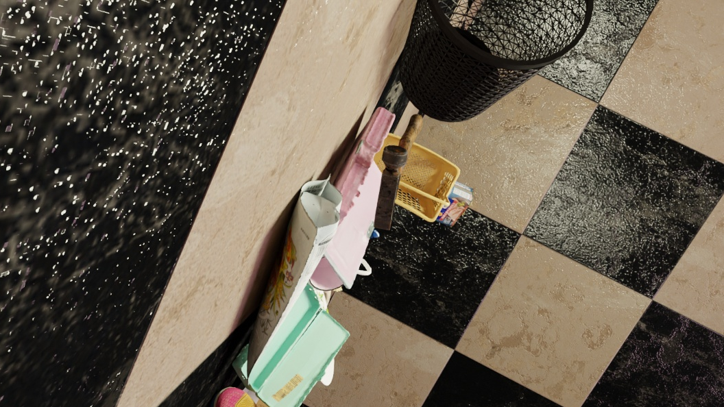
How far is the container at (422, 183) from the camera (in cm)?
125.2
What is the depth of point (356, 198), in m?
0.880
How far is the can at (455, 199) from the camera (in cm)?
131.5
